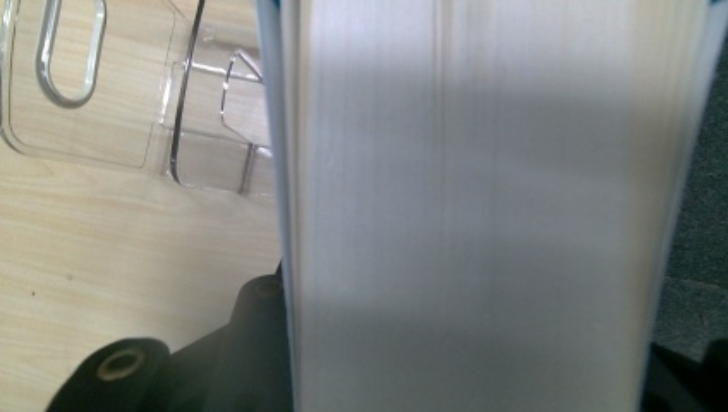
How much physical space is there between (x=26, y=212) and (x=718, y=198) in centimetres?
143.2

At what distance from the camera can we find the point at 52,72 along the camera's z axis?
33.1cm

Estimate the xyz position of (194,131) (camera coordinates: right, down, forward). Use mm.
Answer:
(-148, -67, 328)

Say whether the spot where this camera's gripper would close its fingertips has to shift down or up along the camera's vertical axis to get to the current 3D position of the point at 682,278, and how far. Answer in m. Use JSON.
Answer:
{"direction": "down", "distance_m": 0.188}

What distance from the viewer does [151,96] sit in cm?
32.9

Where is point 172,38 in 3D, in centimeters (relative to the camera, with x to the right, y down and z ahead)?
(-16.9, -15.0, 32.9)

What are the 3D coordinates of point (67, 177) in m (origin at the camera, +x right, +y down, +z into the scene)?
(-0.263, -0.026, 0.330)

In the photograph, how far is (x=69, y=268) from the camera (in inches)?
12.96

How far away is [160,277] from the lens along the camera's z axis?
0.33 metres

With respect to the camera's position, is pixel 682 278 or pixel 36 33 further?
pixel 682 278

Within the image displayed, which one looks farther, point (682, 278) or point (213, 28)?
point (682, 278)

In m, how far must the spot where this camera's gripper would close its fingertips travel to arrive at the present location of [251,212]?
0.24

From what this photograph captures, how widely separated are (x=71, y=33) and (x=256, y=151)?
199mm

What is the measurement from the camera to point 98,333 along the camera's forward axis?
0.33 m

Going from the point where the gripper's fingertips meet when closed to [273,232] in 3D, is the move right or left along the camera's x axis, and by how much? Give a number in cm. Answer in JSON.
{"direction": "left", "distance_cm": 8.6}

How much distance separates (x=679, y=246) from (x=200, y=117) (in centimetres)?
122.5

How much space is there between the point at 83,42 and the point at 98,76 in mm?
34

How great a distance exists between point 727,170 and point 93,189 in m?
1.40

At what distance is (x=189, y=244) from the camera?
1.073 feet

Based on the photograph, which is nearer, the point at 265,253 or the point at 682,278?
the point at 265,253

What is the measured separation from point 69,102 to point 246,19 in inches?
6.87

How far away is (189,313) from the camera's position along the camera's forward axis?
32.7 cm

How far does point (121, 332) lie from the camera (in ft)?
1.08

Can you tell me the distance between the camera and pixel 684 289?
3.293ft

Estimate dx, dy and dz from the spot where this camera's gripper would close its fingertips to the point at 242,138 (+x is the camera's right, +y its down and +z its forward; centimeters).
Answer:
(-11.4, -6.9, 21.5)
